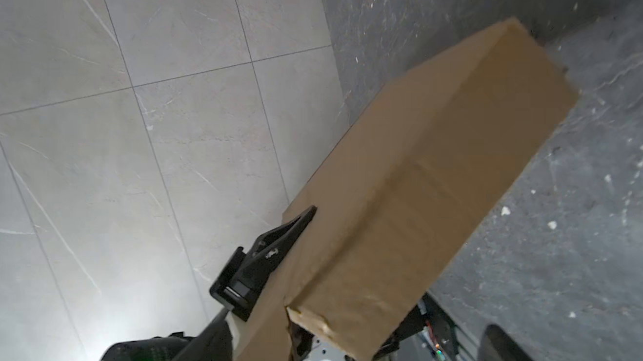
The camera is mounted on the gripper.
<question>How far must I push the gripper forward so the fingertips line up with the box near (439, 172)?
1. 61.8 cm 2. 6.9 cm 3. 14.4 cm 4. 29.8 cm</question>
<answer>2.</answer>
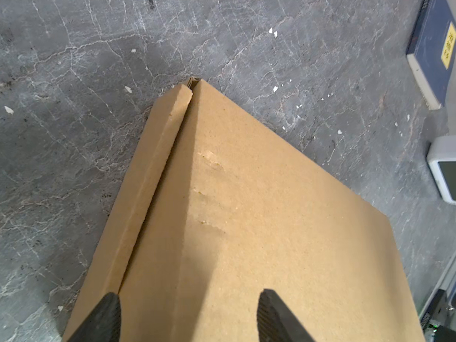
<question>How far must I push the gripper forward so the fingertips line up with the box near (260, 222)?
1. 15.9 cm 2. 4.8 cm 3. 8.8 cm 4. 2.6 cm</question>
<answer>2.</answer>
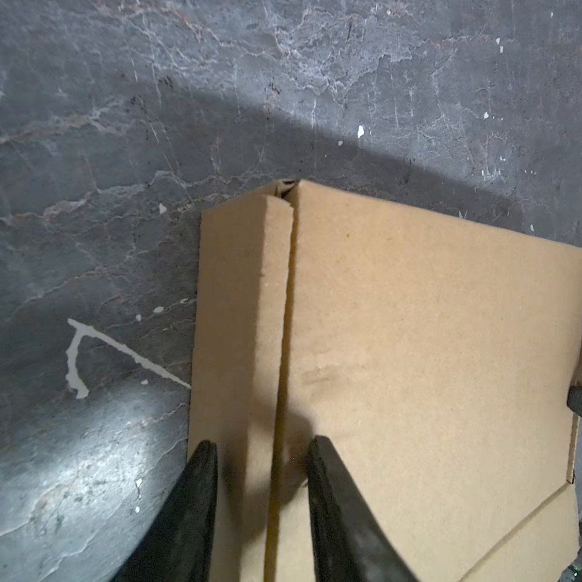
<question>How far must I push the gripper forward so the fingertips line up with the paper box near (427, 353)?
1. 13.3 cm 2. 7.0 cm 3. 1.9 cm 4. 3.6 cm</question>
<answer>4.</answer>
